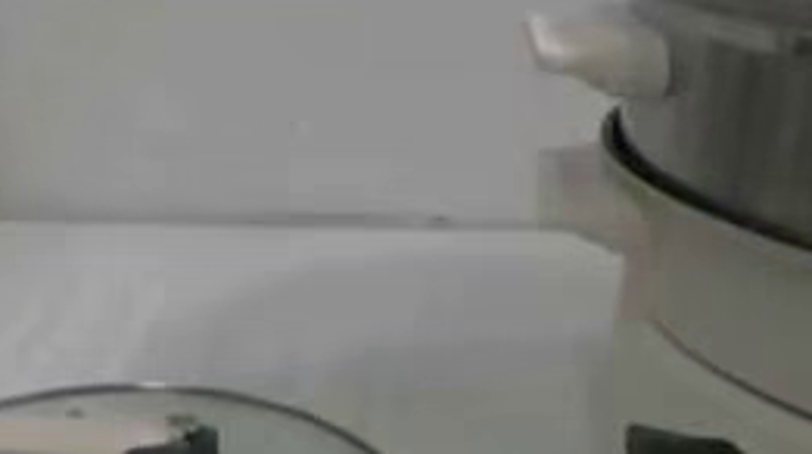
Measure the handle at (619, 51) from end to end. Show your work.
Actual size ≈ 4.6 cm
Endpoints: (533, 51), (667, 51)
Apparent size = 667 - 533 = 134 px
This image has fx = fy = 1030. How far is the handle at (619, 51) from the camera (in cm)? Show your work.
Distance from the camera = focal length × actual size / apparent size = 1030 × 4.6 / 134 = 35.4 cm
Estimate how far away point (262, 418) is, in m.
0.481
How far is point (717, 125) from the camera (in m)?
0.327
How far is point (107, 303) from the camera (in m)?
0.606
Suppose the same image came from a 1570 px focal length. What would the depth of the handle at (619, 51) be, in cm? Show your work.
Distance from the camera = focal length × actual size / apparent size = 1570 × 4.6 / 134 = 53.9 cm
